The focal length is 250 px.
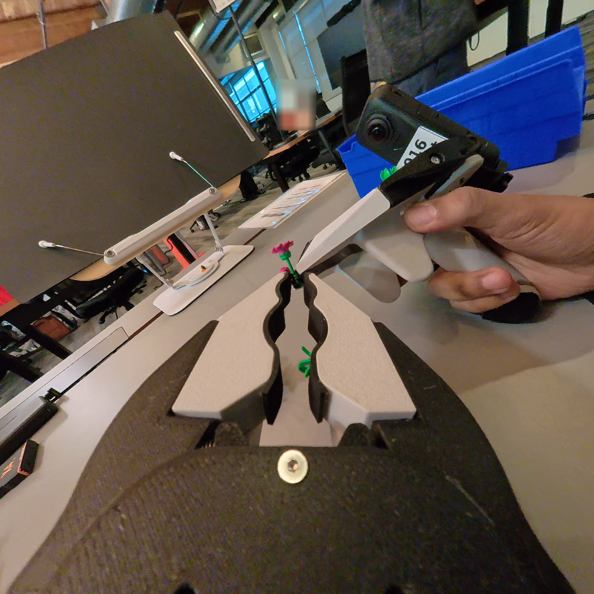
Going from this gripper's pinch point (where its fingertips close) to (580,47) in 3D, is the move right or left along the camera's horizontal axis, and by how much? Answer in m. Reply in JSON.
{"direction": "right", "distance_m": 0.391}

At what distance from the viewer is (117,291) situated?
182.9 centimetres

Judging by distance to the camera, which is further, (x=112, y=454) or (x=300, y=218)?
(x=300, y=218)

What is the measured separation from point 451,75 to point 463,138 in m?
1.328

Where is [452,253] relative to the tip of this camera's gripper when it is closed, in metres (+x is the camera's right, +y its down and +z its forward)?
(0.103, -0.014, 0.012)

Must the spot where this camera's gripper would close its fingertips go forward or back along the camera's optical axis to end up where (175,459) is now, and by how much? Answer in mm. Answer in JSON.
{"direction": "back", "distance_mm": 99}

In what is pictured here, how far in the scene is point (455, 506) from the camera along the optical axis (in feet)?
0.148

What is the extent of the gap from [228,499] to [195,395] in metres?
0.029

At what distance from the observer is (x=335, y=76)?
3.697 metres

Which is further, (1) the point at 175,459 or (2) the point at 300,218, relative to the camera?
(2) the point at 300,218

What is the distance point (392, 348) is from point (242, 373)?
0.162 feet

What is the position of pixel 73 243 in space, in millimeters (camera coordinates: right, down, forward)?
(-337, -82, 376)

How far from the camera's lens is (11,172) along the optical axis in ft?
1.174

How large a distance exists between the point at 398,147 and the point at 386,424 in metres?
0.229

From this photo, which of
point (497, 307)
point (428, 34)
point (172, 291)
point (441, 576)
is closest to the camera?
point (441, 576)

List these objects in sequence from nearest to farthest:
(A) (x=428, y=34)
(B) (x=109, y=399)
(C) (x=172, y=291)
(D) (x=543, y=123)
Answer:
(D) (x=543, y=123), (B) (x=109, y=399), (C) (x=172, y=291), (A) (x=428, y=34)

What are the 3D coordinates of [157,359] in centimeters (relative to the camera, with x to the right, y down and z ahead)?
(-20.5, 9.1, 36.4)

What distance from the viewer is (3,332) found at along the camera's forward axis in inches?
103.37

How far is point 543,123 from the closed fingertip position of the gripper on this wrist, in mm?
357

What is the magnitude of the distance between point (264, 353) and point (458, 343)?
168 millimetres

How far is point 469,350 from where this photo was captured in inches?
6.98

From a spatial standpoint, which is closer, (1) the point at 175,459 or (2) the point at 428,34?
(1) the point at 175,459

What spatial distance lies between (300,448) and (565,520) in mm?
139

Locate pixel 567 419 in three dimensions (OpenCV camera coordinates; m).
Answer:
(0.140, 0.063, 0.129)

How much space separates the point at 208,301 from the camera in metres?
0.445

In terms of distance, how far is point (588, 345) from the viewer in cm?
14.9

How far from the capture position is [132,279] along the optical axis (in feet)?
6.342
